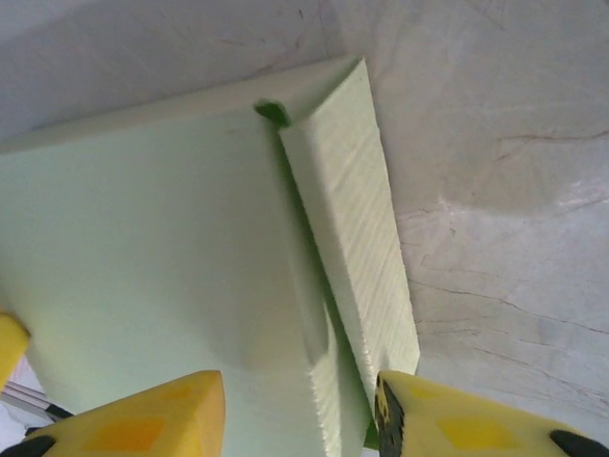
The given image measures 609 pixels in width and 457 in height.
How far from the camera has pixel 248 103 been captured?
0.227ft

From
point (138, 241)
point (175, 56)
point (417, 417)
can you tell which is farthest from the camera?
point (175, 56)

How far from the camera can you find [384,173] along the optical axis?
0.106 meters

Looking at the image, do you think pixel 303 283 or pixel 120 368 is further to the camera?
pixel 120 368

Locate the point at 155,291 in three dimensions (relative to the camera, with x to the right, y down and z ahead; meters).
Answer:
(-0.038, 0.016, 0.103)

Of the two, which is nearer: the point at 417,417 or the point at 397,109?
the point at 417,417

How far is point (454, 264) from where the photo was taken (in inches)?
4.72

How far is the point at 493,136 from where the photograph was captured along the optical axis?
0.095 metres

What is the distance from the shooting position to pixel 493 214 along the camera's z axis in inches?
4.17

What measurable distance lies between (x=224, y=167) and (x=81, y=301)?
82 mm

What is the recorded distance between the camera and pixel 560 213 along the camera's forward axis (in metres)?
0.099

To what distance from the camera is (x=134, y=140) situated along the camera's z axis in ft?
0.274

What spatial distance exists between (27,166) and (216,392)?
7.8 cm

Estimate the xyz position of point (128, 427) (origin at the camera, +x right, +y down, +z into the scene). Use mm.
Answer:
(-30, 34, 68)

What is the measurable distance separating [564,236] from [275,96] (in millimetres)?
80

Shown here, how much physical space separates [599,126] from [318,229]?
0.062 m

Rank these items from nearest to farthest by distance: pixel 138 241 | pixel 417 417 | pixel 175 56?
1. pixel 417 417
2. pixel 138 241
3. pixel 175 56

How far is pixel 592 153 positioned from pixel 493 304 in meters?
0.052

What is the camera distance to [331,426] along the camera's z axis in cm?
9.8

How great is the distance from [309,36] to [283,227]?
0.052 metres

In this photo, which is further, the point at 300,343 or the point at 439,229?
the point at 439,229

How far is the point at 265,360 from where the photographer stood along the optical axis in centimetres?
9.5

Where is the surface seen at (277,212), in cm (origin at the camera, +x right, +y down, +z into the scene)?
(-0.5, -0.3, 7.4)
